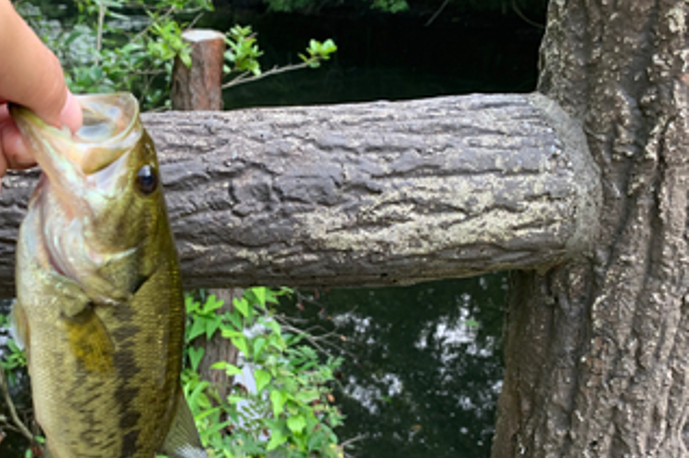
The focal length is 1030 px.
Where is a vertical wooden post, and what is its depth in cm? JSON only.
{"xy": [207, 96], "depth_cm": 217.2}
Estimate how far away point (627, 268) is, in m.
1.01
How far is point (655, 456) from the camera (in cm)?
105.4
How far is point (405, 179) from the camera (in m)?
0.98
